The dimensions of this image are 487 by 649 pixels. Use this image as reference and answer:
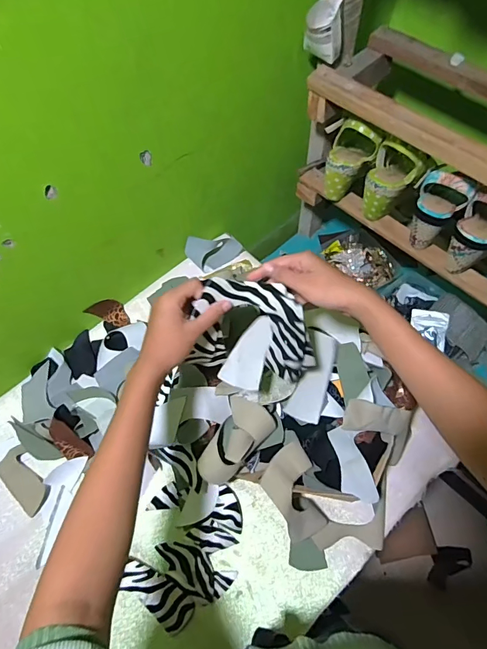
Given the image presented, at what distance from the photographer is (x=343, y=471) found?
522mm

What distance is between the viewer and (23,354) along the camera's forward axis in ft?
2.39

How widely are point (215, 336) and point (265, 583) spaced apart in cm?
38.3

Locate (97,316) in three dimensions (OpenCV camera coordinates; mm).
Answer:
(-279, -16, 772)

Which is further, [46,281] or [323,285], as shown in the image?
[46,281]

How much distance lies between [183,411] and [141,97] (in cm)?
44.3

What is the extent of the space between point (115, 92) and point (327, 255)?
0.57 metres

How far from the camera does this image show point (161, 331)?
434 mm

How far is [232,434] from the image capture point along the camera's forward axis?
1.916 feet

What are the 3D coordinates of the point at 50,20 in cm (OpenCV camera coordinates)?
(-20.2, -31.8, 42.3)

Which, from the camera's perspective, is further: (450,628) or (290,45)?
(450,628)

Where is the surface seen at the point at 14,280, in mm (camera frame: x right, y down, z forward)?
(-356, -69, 627)

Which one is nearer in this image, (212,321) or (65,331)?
(212,321)

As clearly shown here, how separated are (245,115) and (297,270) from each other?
15.63 inches

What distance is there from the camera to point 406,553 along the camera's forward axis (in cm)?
126.2

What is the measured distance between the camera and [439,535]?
4.105ft

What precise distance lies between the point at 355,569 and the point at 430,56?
0.81 m

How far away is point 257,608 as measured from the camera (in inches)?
22.67

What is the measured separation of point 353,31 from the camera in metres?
0.67

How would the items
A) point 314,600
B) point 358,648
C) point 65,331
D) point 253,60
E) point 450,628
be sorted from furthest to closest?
point 450,628 → point 65,331 → point 253,60 → point 314,600 → point 358,648

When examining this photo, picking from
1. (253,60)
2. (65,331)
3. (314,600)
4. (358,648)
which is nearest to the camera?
(358,648)

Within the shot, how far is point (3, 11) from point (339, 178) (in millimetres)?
521

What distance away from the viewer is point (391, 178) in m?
0.71
